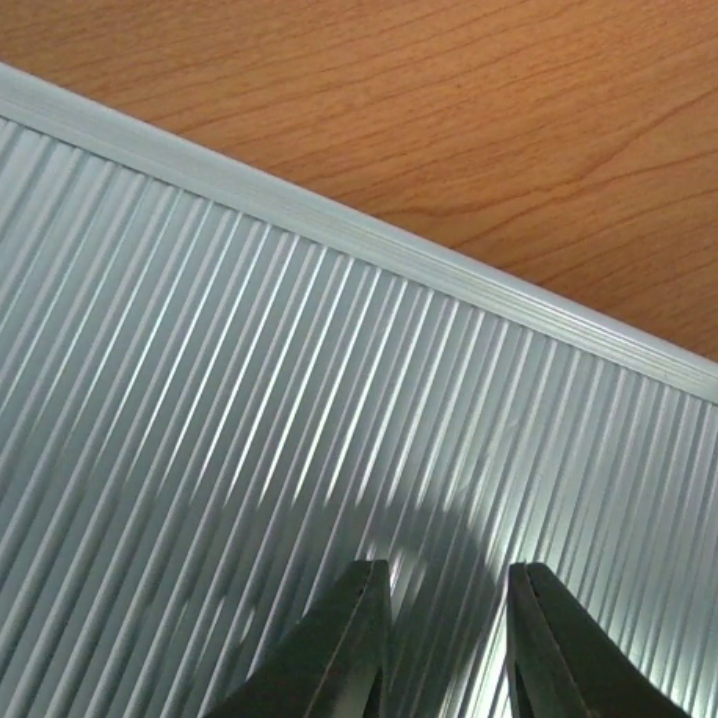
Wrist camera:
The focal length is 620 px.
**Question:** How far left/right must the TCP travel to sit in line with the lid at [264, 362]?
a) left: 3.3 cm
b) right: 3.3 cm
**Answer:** a) left: 3.3 cm

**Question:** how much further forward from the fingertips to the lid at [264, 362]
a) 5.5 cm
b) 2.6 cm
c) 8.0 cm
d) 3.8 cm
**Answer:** b) 2.6 cm

